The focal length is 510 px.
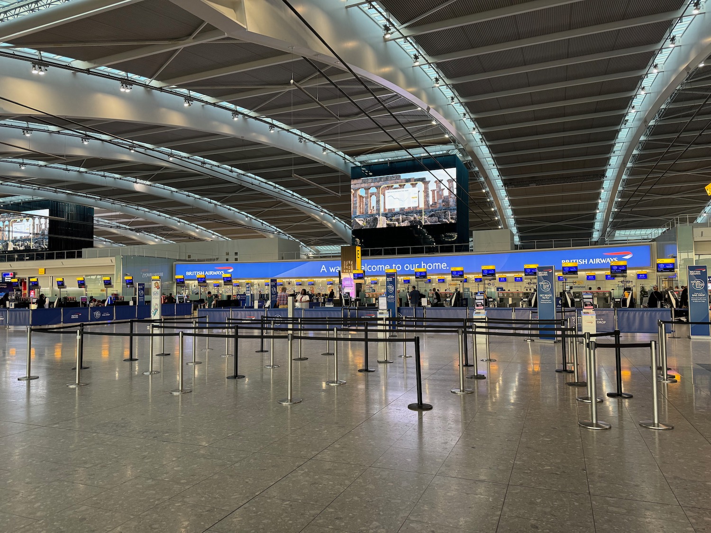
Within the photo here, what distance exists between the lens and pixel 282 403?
6547 millimetres

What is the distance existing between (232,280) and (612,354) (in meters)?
26.9

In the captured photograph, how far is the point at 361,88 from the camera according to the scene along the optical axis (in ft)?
63.1

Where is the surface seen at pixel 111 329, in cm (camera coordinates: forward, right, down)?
(2219, -1070, 274)

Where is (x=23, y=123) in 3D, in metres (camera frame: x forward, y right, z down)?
(22.53, -14.74, -6.36)

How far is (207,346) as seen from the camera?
12500mm

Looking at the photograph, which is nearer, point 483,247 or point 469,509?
point 469,509

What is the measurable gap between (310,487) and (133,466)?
1.57 m

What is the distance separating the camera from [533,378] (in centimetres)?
827

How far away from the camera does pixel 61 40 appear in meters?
14.5

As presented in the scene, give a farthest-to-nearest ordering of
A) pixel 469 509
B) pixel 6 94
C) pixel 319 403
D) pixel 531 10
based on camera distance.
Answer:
pixel 6 94, pixel 531 10, pixel 319 403, pixel 469 509

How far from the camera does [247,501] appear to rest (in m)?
3.52

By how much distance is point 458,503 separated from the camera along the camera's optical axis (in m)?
3.46

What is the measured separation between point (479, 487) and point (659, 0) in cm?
1584

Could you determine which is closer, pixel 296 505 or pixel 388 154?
pixel 296 505

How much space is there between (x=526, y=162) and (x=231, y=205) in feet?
76.8

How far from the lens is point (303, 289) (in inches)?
1241

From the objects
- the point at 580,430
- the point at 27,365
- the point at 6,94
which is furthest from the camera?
the point at 6,94

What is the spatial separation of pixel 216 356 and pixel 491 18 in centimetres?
1168

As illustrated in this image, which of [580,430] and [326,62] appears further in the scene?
[326,62]

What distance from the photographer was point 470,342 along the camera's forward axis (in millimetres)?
13844

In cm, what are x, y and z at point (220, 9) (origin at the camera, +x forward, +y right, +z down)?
(1117, -297, -567)

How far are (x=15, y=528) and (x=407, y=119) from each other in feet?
73.5
